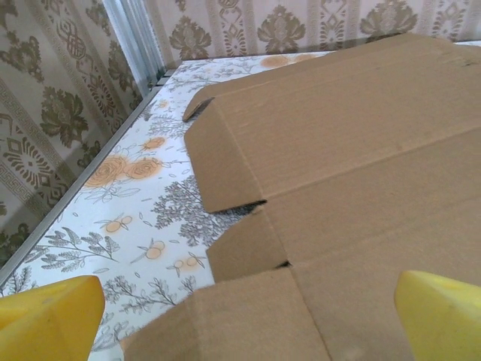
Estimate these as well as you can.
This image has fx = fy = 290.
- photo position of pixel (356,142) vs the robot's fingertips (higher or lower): higher
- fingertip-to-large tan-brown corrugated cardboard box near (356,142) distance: 170 millimetres
